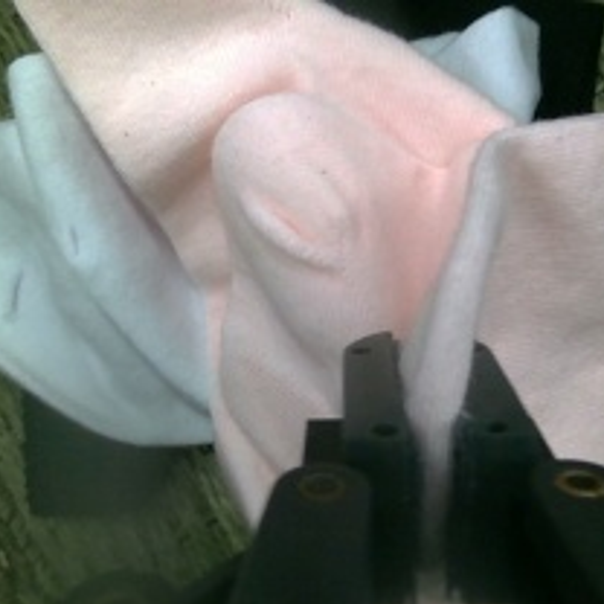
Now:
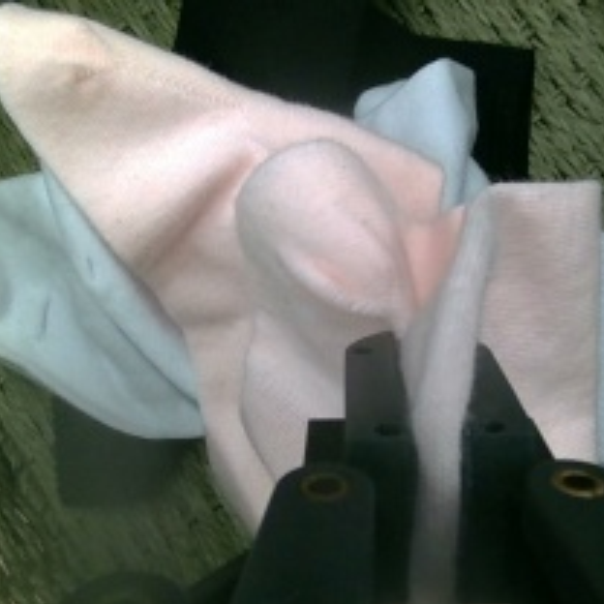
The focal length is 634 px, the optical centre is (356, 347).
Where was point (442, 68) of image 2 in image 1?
[505, 18]
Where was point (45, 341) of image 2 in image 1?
[15, 323]
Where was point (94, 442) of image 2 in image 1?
[71, 444]
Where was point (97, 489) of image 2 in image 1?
[73, 497]
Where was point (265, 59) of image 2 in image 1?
out of view
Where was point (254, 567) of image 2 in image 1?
on the gripper
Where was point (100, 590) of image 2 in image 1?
on the gripper
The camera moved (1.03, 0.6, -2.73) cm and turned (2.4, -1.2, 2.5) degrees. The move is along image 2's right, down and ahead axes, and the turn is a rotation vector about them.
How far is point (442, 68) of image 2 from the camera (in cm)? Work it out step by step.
Match in image 1: (505, 18)
Lens distortion: small
Corrected for the turn = (505, 18) rotated by (-2.4, 1.2, -2.5) degrees = (502, 43)
Disparity in x = 502 - 442 = 60 px
Pixels from centre = 502 - 356 = 146 px
Depth = (focal length * move right - pixels from centre * move ahead) / disparity = (634 * 1.03 - 146 * (-2.73)) / 60 = (653.02 - (-398.58)) / 60 = 1051.6 / 60 = 17.5 cm
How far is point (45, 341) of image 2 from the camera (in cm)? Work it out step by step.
Match in image 1: (15, 323)
Lens distortion: small
Corrected for the turn = (15, 323) rotated by (-2.4, 1.2, -2.5) degrees = (32, 364)
Disparity in y = 364 - 341 = 23 px
Pixels from centre = 364 - 347 = 17 px
Depth = (focal length * move down - pixels from centre * move ahead) / disparity = (634 * 0.6 - 17 * (-2.73)) / 23 = (380.4 - (-46.41)) / 23 = 426.81 / 23 = 18.6 cm
